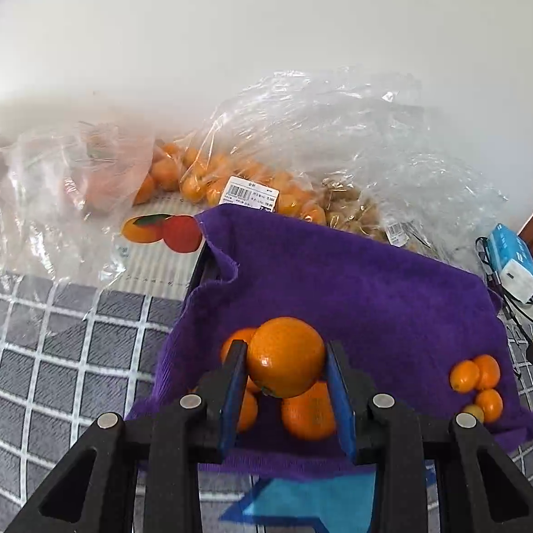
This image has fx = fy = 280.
What's the spatial distance between the large orange located at x=286, y=354 and the purple towel located at x=408, y=315? Answer in meters. Reply in plain English.
Around 0.208 m, point to point.
I'm curious how wide the large orange located at x=286, y=354 is. Answer in meters. Reply in plain English.
I'd estimate 0.031 m.
Which is more close to camera, the purple towel or the large orange located at x=286, y=354? Reply in plain English.
It looks like the large orange is nearer.
